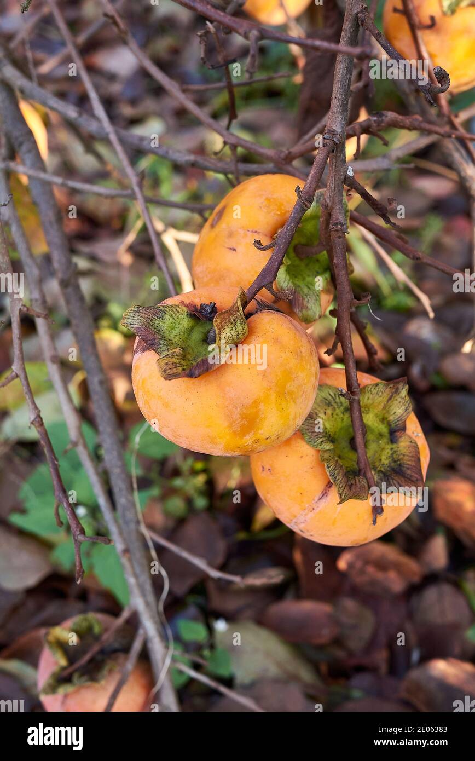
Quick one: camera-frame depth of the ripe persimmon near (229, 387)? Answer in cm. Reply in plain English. The ripe persimmon near (229, 387) is at a depth of 35.6 cm.
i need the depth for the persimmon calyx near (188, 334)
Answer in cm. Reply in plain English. The persimmon calyx near (188, 334) is at a depth of 36.9 cm.
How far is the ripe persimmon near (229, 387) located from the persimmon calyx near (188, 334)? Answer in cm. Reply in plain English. The estimated distance from the persimmon calyx near (188, 334) to the ripe persimmon near (229, 387) is 3.0 cm.
